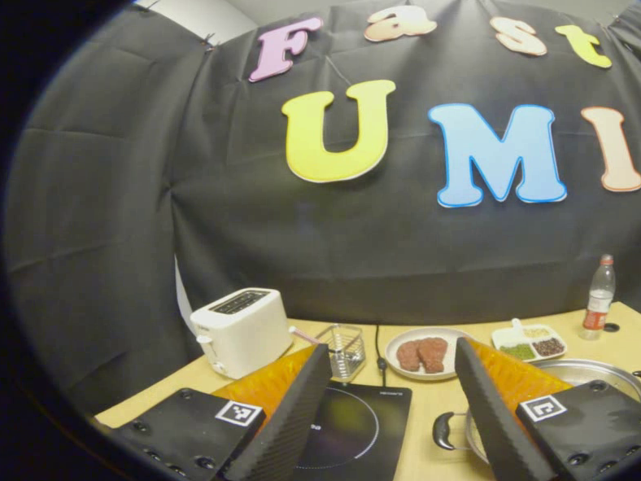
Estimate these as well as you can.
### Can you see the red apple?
no

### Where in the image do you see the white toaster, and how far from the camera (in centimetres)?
[238, 330], 49.5 centimeters

